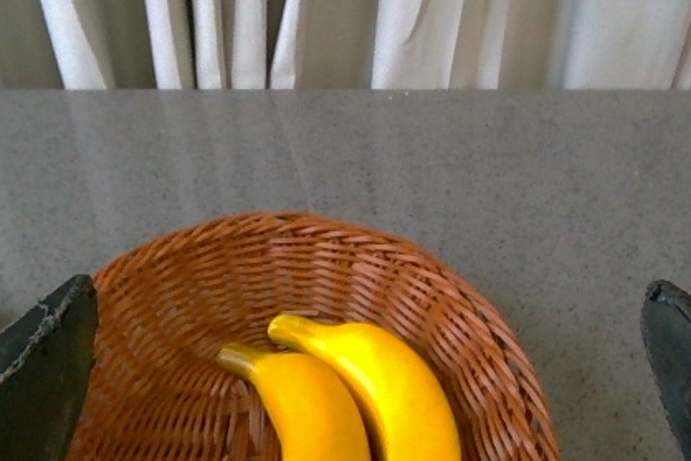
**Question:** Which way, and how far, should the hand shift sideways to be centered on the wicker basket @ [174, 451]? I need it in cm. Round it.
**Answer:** left by 8 centimeters

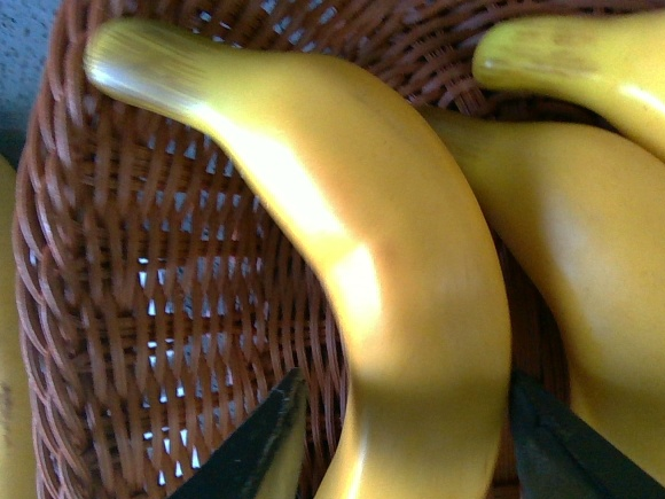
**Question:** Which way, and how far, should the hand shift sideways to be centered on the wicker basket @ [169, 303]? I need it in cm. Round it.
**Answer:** left by 7 centimeters

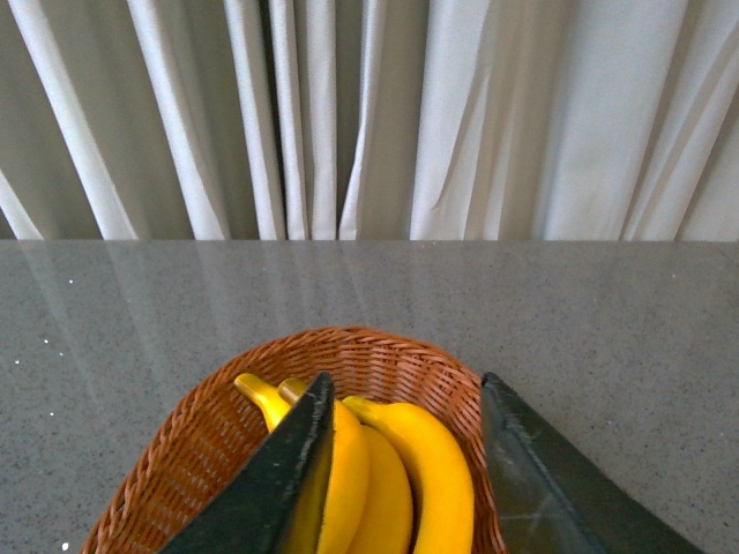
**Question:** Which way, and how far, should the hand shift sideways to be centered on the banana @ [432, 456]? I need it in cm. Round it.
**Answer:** right by 3 centimeters

